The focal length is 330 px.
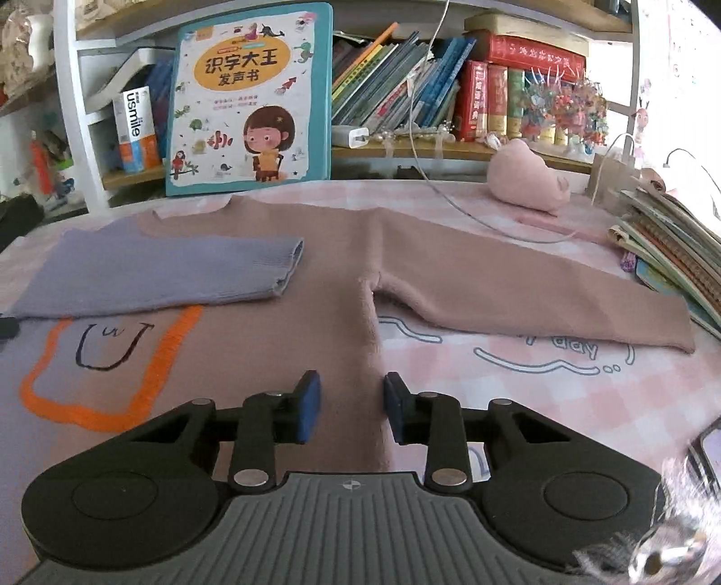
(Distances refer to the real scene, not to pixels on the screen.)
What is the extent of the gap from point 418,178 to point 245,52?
0.315 m

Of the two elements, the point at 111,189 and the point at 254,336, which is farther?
the point at 111,189

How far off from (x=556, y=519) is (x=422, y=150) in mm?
473

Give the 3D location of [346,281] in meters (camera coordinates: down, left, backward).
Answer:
(-0.012, 0.001, -0.229)

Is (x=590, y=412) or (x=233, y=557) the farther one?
(x=590, y=412)

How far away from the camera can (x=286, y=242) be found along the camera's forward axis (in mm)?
271

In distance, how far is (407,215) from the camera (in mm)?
311

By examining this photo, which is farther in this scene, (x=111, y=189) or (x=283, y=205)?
(x=111, y=189)

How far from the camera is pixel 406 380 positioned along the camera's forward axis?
178mm

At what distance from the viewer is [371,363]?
16.9 centimetres

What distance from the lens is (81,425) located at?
137mm

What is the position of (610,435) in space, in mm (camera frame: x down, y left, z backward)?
(76, -145, -133)

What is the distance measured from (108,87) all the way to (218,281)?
467 mm

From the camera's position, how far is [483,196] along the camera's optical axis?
1.271 feet

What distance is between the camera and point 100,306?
0.218 m

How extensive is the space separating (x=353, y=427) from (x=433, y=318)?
0.095 m

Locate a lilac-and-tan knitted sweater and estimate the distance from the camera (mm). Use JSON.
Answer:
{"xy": [253, 342], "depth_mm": 192}

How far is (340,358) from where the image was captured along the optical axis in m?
0.178
